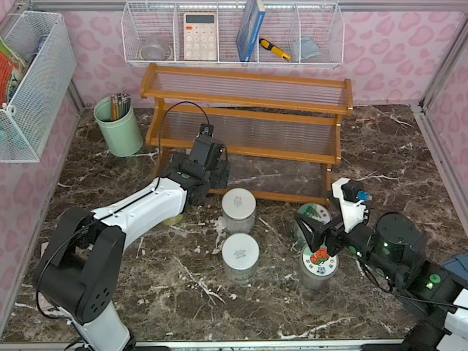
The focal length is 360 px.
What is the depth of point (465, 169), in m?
1.085
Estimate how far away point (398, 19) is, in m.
1.036
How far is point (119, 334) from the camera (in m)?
0.627
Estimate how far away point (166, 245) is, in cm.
92.3
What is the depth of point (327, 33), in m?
1.026
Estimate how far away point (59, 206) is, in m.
1.001
